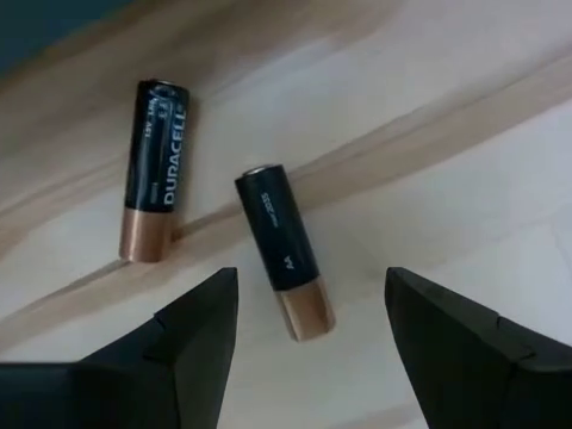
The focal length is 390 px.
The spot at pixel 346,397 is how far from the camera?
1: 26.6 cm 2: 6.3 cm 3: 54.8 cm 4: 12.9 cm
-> 4
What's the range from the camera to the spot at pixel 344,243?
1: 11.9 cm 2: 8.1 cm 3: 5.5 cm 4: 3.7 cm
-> 1
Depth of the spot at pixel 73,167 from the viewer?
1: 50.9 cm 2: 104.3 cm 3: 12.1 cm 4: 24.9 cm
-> 3
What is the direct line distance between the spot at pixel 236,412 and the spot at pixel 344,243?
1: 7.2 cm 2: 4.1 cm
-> 1
